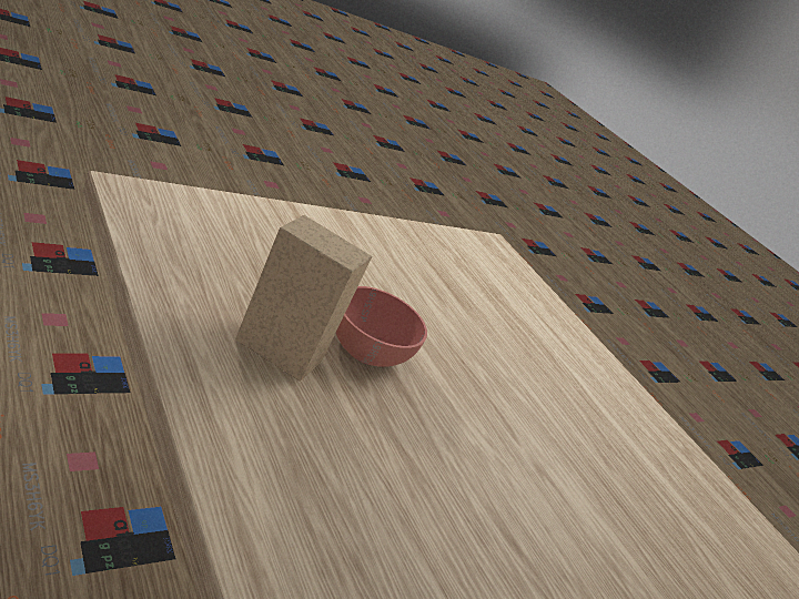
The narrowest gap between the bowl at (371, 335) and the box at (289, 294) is 1.7 cm.
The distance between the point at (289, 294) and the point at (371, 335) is 15.0 cm.
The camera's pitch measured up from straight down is 62 deg.
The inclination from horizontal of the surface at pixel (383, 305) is 79 deg.
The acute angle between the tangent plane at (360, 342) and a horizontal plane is 83 deg.
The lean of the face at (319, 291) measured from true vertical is 0 deg.
